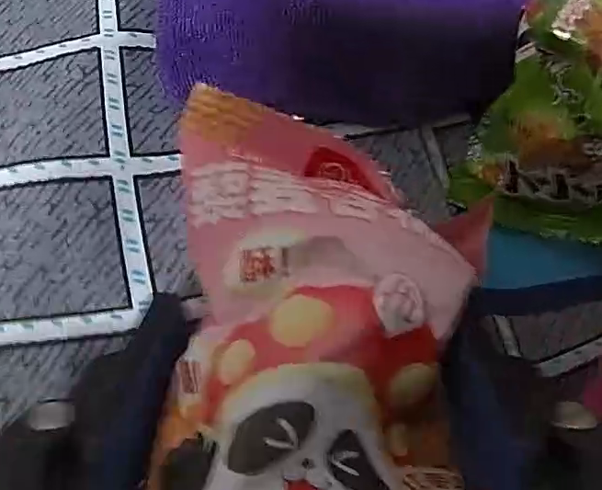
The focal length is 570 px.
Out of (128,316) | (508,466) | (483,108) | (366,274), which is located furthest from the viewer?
(483,108)

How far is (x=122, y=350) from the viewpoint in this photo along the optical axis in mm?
95

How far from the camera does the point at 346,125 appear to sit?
152 millimetres

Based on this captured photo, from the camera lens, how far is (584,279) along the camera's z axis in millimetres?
147

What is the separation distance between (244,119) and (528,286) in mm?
87

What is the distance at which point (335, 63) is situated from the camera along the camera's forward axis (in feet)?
0.44

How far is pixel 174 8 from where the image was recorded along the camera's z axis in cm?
13.1

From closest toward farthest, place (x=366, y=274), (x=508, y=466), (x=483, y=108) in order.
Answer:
(x=508, y=466)
(x=366, y=274)
(x=483, y=108)

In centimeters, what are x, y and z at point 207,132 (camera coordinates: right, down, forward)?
(-1.9, -2.2, 10.9)

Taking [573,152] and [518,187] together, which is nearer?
[573,152]

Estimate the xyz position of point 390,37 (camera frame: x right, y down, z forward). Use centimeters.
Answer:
(2.2, -5.0, 12.9)

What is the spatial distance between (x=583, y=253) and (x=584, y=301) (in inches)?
0.56

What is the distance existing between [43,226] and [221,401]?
7.4 cm

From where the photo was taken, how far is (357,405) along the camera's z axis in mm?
84

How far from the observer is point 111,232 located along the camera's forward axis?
13.2 cm

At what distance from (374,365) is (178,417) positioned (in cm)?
3.2

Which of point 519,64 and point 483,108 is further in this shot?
point 483,108

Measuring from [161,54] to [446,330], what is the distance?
0.10m

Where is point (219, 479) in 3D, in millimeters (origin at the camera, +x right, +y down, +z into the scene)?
(-11, 33, 74)

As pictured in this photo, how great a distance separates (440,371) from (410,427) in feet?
0.04

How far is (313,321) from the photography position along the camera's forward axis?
0.09 meters

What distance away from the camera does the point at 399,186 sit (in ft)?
0.49

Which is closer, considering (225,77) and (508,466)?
(508,466)
